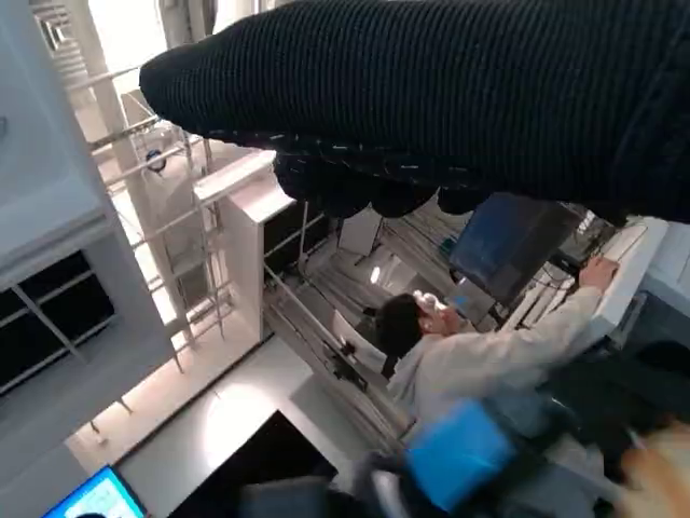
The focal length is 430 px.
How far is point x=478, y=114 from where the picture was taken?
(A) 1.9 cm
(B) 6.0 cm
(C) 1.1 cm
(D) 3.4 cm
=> B
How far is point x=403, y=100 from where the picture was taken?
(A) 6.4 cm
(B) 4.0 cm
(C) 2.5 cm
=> A
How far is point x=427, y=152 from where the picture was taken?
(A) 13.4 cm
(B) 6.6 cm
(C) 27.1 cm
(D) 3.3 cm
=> B
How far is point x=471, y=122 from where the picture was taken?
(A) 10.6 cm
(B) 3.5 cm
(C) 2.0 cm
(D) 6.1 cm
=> D
